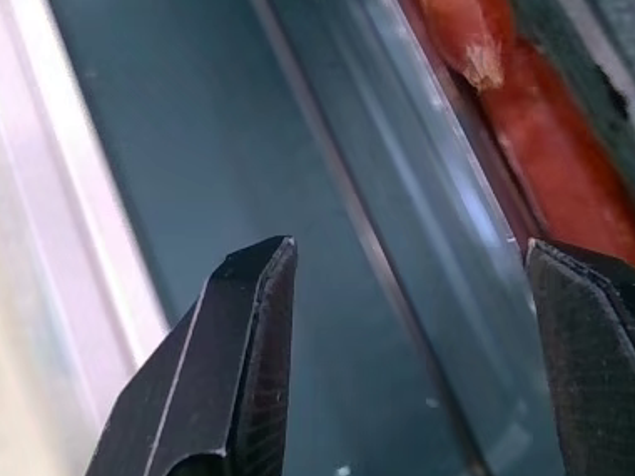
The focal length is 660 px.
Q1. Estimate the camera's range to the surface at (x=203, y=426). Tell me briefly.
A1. Roughly 2.4 inches from the viewpoint.

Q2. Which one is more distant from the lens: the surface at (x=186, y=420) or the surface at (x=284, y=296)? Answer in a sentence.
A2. The surface at (x=284, y=296) is farther.

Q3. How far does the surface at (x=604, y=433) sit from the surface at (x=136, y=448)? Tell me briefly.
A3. Looks like 2.0 inches.

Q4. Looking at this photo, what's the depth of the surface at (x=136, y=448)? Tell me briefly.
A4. Close to 2.4 inches.

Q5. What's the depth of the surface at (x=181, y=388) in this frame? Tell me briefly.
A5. 2.6 inches.

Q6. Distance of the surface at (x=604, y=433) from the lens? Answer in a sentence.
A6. I'd say 2.9 inches.

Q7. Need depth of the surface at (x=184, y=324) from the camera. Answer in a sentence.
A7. I'd estimate 2.9 inches.

